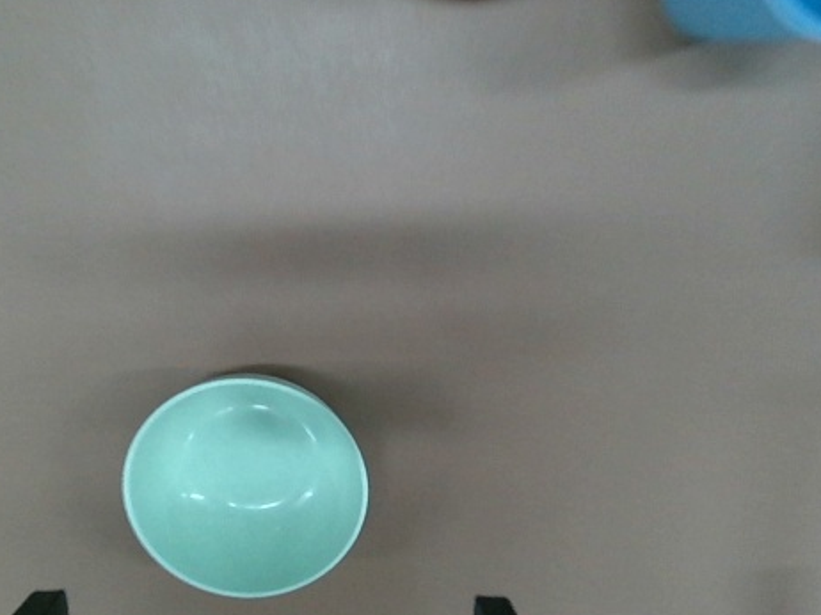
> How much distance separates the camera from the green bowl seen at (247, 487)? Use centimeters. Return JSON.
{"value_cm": 42.7}
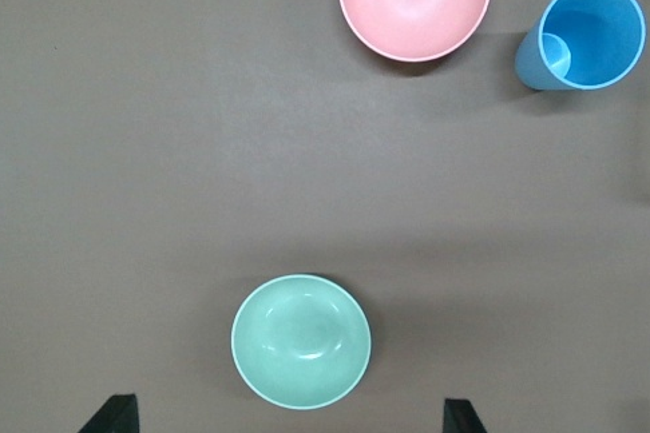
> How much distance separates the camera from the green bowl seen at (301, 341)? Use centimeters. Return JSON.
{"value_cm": 54.4}
